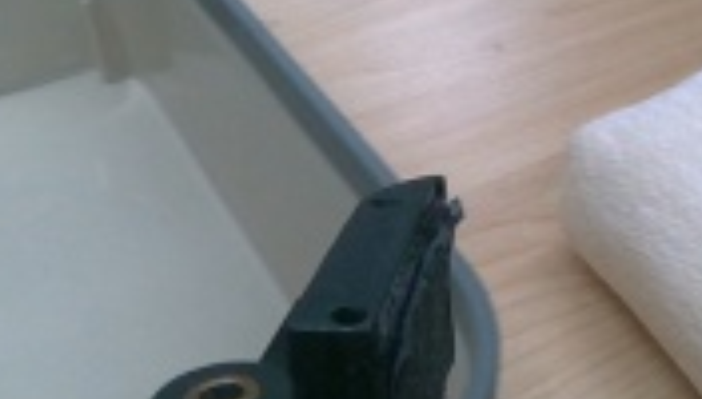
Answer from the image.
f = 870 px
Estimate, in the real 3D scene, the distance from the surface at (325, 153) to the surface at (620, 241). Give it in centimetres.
Roughly 9.1 centimetres
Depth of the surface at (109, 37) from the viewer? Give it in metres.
Roughly 0.342 metres
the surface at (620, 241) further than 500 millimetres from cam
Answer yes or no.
No
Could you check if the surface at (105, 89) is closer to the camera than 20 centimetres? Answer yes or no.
No
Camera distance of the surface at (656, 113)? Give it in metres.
Roughly 0.248 metres
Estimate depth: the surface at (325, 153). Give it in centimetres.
Roughly 20.5 centimetres
